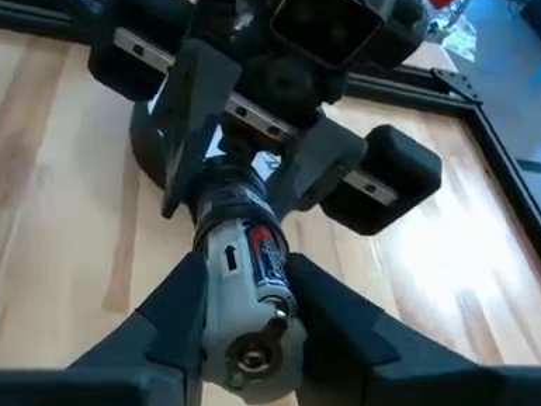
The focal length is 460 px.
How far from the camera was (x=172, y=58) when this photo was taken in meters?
0.221

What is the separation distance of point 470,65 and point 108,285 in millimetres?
2566

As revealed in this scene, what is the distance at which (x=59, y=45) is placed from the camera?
0.476m

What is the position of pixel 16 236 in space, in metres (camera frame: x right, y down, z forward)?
(-0.196, 0.026, 0.329)

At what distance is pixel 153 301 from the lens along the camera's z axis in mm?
76

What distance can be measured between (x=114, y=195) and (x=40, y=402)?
37.1 centimetres

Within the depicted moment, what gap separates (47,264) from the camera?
32.6 cm

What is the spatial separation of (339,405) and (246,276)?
0.097ft

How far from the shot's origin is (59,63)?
1.508ft

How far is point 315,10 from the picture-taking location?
0.676 feet

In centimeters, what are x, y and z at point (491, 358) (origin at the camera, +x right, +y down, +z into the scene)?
(18.9, 13.5, 42.0)

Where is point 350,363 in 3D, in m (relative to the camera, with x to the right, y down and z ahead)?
(0.011, 0.022, 0.066)

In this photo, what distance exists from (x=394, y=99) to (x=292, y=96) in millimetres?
417

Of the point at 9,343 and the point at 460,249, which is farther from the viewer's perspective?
the point at 460,249

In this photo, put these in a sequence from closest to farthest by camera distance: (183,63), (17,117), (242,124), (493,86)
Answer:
(183,63), (242,124), (17,117), (493,86)

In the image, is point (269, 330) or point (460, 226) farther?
point (460, 226)

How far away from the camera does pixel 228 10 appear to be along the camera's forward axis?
227 mm

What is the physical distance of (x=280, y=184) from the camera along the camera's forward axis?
208mm

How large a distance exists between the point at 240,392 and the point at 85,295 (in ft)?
0.901

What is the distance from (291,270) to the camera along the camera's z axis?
97mm

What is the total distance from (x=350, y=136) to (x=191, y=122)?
0.248ft

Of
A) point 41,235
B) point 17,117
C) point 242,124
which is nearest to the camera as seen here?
point 242,124

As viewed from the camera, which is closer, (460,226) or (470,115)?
(460,226)
